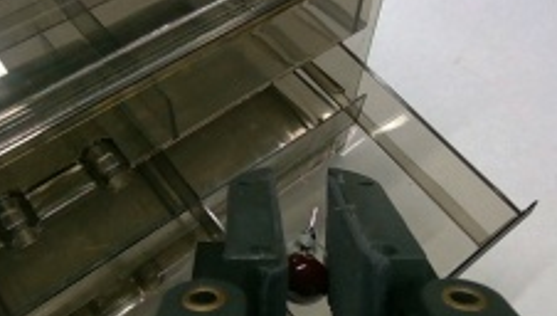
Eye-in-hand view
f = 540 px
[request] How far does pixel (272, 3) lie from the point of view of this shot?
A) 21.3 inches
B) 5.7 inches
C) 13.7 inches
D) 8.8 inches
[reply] B) 5.7 inches
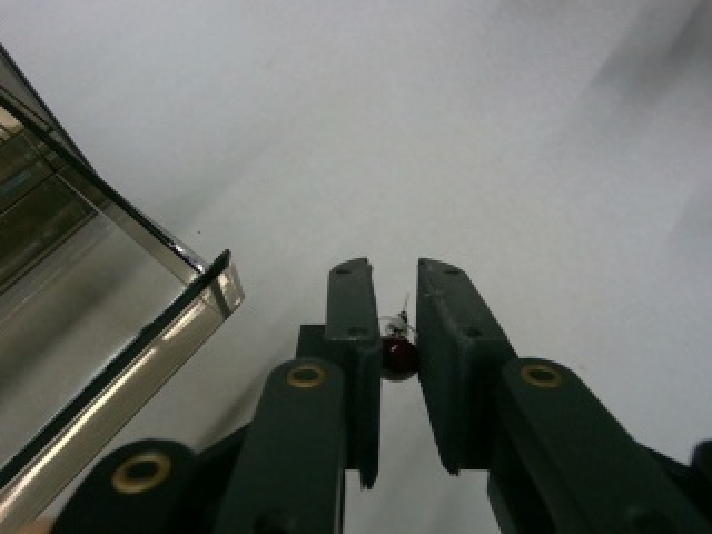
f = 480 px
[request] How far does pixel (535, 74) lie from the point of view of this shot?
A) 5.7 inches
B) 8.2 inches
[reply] B) 8.2 inches
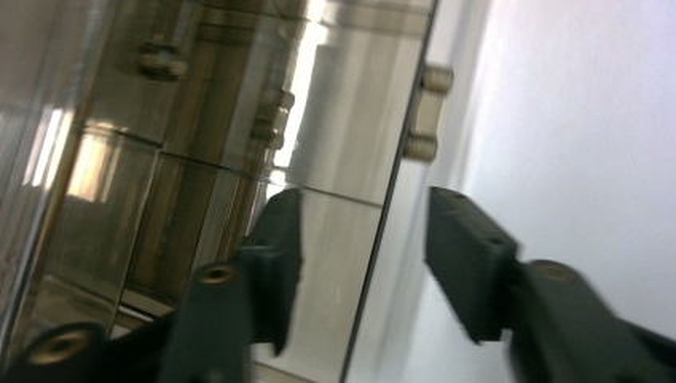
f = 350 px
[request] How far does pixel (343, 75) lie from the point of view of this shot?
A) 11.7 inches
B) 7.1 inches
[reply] B) 7.1 inches
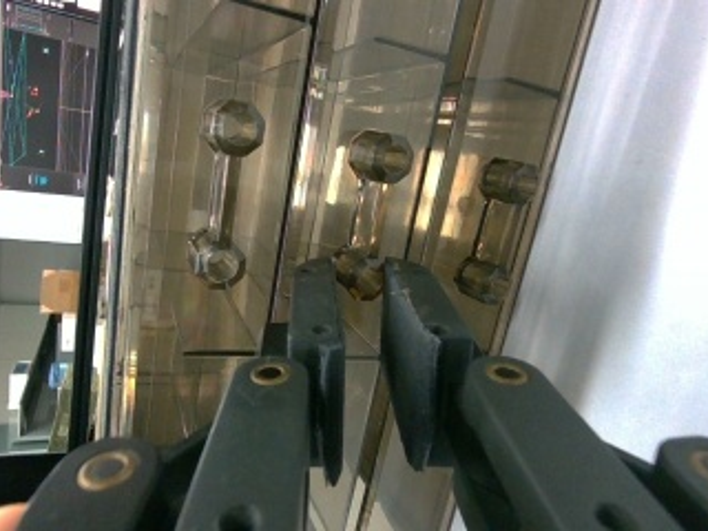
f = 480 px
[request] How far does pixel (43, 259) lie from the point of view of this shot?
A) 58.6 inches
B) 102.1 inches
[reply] B) 102.1 inches
